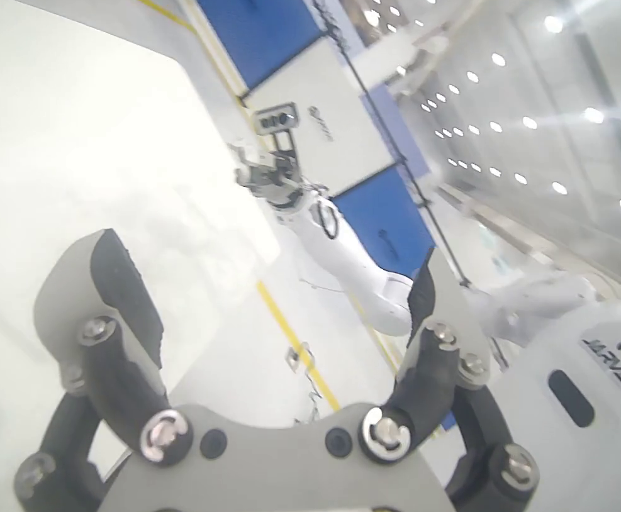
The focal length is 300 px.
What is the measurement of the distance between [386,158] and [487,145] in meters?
4.245

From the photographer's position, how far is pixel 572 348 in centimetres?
33.6

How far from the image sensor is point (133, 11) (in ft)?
6.361

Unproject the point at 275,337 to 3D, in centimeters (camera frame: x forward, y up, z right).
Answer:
(184.6, -49.3, -21.4)

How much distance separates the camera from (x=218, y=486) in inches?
2.08

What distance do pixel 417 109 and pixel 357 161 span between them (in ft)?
13.317

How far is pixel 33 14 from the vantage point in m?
0.370

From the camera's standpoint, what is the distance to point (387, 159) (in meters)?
3.014

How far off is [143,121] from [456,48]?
22.024 ft

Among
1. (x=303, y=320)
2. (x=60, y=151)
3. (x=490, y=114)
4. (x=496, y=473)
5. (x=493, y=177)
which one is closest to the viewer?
(x=496, y=473)

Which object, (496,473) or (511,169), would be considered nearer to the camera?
(496,473)

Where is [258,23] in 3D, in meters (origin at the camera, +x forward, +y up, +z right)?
(2.701, 2.253, -0.491)

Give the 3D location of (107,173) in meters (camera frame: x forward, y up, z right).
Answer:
(0.405, 0.120, -0.297)

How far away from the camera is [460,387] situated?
0.087m

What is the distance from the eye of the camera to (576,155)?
14.530ft

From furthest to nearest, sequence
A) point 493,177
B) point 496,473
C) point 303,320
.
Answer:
1. point 493,177
2. point 303,320
3. point 496,473

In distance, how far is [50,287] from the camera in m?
0.076

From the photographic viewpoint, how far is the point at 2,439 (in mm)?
213

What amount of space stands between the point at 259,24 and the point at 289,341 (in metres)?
2.911

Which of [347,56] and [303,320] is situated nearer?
[303,320]

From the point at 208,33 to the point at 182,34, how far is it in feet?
1.268

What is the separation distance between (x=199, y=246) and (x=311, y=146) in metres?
2.761
